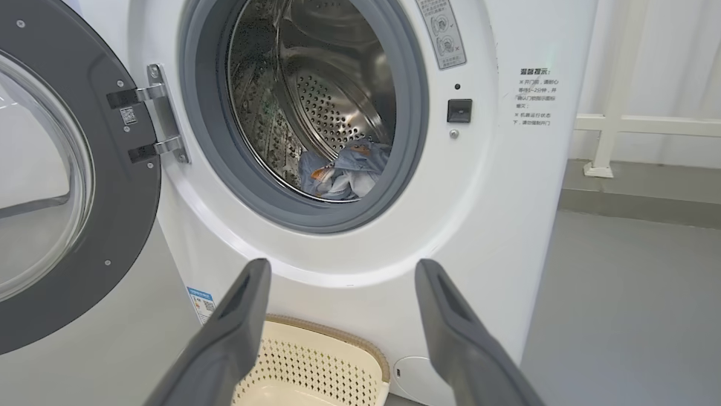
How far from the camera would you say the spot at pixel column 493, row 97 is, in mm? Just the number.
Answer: 320
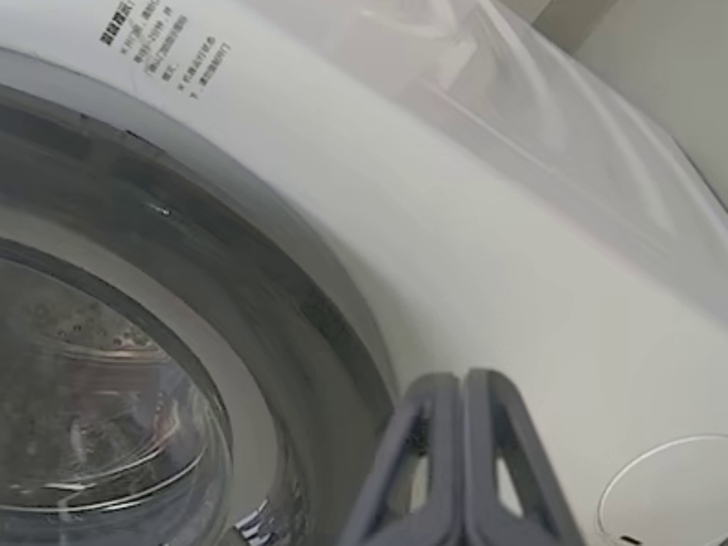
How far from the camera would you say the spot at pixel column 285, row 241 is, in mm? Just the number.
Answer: 375
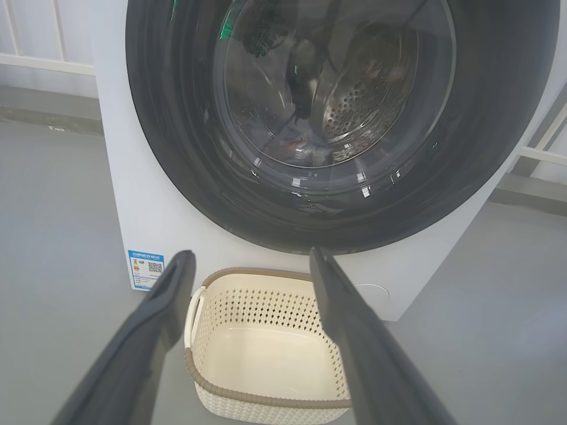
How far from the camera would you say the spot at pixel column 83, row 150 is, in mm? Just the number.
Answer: 976
